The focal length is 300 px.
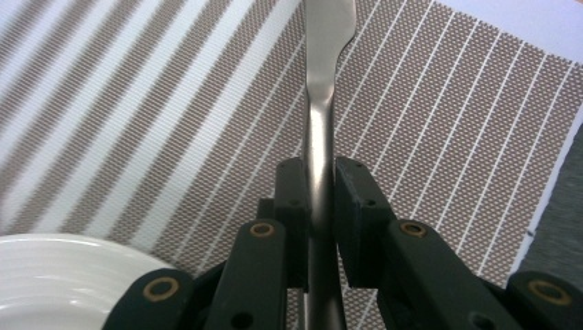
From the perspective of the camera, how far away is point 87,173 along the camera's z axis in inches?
5.76

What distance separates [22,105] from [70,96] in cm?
2.5

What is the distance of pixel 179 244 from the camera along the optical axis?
0.140 meters

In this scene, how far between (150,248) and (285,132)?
3.32 inches

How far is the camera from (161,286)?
0.056m

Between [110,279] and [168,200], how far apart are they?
44 mm

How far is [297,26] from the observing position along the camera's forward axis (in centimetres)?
15.8

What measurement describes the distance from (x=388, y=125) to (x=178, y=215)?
111 mm

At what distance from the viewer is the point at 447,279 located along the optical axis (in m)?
0.054

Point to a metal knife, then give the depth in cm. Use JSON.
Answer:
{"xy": [322, 102], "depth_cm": 10.9}

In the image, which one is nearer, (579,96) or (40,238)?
(40,238)

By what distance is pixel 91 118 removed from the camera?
0.495ft

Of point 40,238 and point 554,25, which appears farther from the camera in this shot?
point 554,25

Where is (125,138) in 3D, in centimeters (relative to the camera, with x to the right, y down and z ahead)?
(-8.3, -1.3, 14.9)

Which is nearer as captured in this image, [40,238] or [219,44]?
[40,238]

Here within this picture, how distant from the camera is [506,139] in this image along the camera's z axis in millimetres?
147

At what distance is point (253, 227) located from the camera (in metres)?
0.072

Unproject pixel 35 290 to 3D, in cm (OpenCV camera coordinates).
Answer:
(-9.5, 4.7, 11.1)
